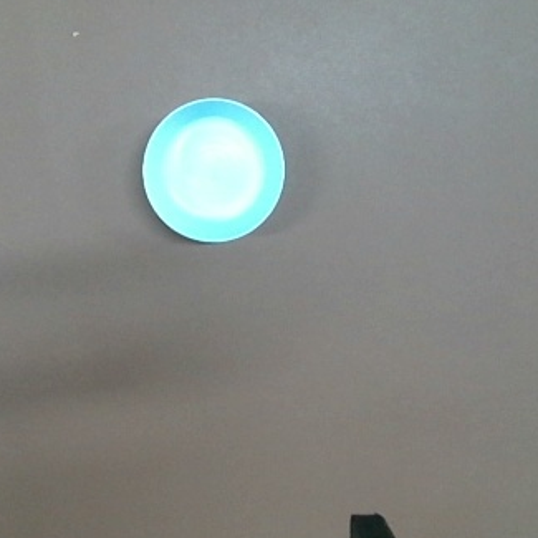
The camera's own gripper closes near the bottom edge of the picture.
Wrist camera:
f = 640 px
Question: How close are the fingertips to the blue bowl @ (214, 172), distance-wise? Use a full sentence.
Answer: Right now, the blue bowl @ (214, 172) is 450 mm from the gripper tips.

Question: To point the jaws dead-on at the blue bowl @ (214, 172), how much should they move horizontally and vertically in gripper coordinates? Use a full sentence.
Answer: In the gripper frame, pointing the fingers straight at the blue bowl @ (214, 172) calls for a shift of 24 mm to the right and 120 mm up.

